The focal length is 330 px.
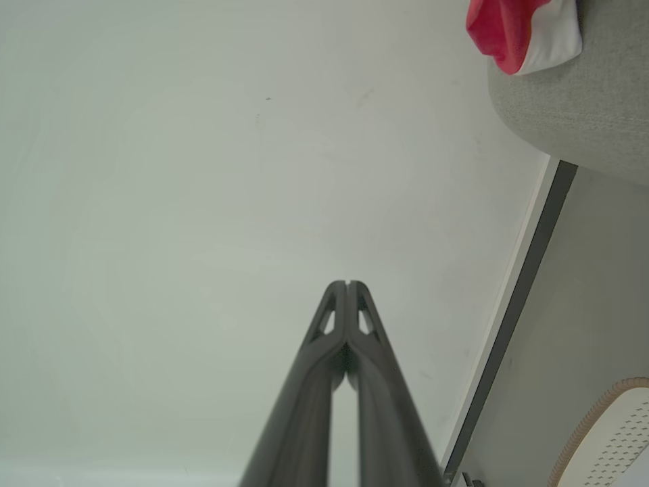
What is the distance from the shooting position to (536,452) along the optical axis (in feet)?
2.101

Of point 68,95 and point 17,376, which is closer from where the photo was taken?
point 68,95

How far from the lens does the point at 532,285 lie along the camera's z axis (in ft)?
2.355

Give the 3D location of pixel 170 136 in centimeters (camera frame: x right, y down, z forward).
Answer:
(-26.7, -18.4, 60.2)

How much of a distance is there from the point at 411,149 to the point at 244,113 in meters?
0.298

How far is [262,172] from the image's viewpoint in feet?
2.056

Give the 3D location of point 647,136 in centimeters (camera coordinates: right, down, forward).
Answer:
(18.8, -6.4, 17.6)

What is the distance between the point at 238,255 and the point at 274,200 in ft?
0.461

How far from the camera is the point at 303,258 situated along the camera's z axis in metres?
0.693

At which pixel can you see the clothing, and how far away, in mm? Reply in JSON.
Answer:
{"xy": [515, 30], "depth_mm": 205}

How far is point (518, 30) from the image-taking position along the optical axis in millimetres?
205

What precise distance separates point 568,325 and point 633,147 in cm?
54.5

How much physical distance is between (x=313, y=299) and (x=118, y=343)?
0.462m

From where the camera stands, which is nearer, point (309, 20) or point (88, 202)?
point (309, 20)

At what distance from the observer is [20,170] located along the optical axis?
618 mm

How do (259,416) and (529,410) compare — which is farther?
(259,416)

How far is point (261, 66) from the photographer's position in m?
0.560

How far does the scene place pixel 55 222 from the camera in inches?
25.90
